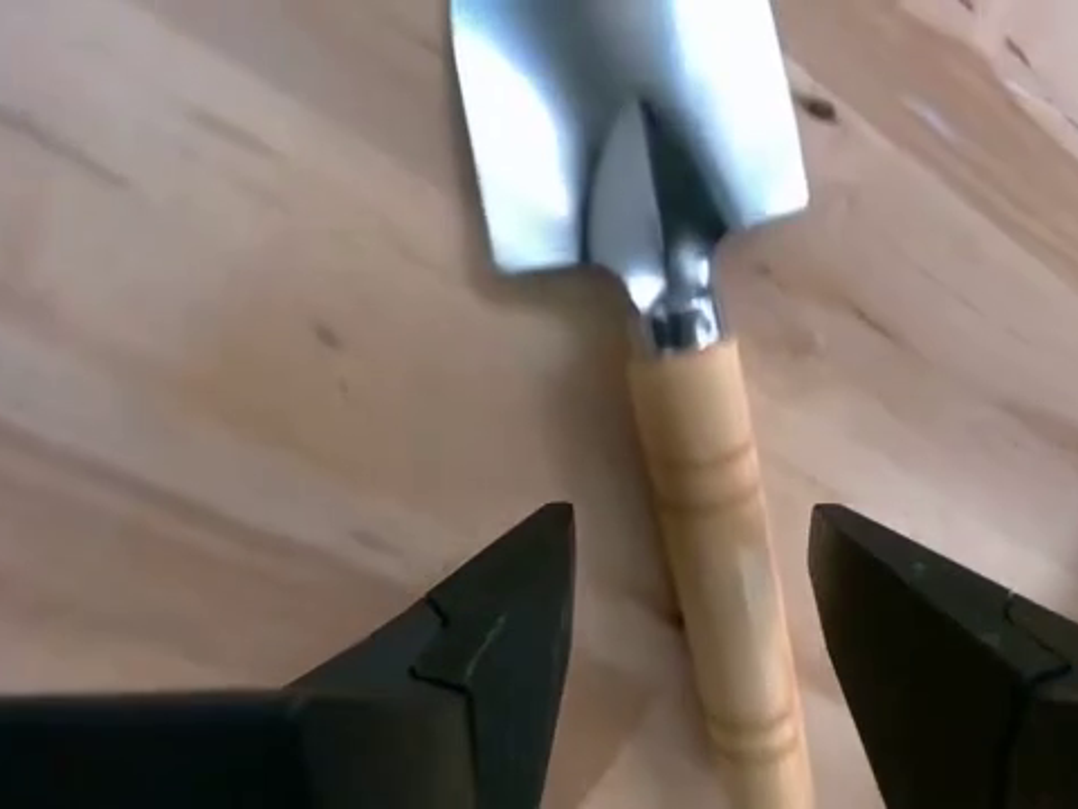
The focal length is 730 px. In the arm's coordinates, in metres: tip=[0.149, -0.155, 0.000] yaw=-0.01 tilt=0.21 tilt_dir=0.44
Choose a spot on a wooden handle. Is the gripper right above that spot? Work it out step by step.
Wooden handle: pixel (690, 392)
Going straight down, the gripper lands at: (682, 492)
Error right in the image ≈ 0.001 m
Error up in the image ≈ 0.018 m
Image right, in the arm's axes = (cos(yaw), sin(yaw)) = (cos(-0.01), sin(-0.01)) = (1.000, -0.010)
Image up, in the arm's axes = (-sin(yaw), cos(yaw)) = (0.010, 1.000)
Move = error right · image right + error up · image up = 0.001 · (1.000, -0.010) + 0.018 · (0.010, 1.000) = (0.001, 0.018) m
New position = tip + move = (0.149, -0.155) + (0.001, 0.018) = (0.150, -0.137) m
Length of the move = √(0.001² + 0.018²) = 0.018 m
Lined up (within 0.02 m)? 0.018 < 0.02, so yes
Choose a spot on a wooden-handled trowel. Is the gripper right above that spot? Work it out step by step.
Wooden-handled trowel: pixel (625, 91)
Going straight down, the gripper lands at: (682, 492)
Error right in the image ≈ -0.009 m
Error up in the image ≈ 0.064 m
Image right, in the arm's axes = (cos(yaw), sin(yaw)) = (cos(-0.01), sin(-0.01)) = (1.000, -0.010)
Image up, in the arm's axes = (-sin(yaw), cos(yaw)) = (0.010, 1.000)
Move = error right · image right + error up · image up = -0.009 · (1.000, -0.010) + 0.064 · (0.010, 1.000) = (-0.008, 0.064) m
New position = tip + move = (0.149, -0.155) + (-0.008, 0.064) = (0.141, -0.091) m
Length of the move = √((-0.008)² + 0.064²) = 0.064 m
Lined up (within 0.02 m)? 0.064 ≥ 0.02, so no
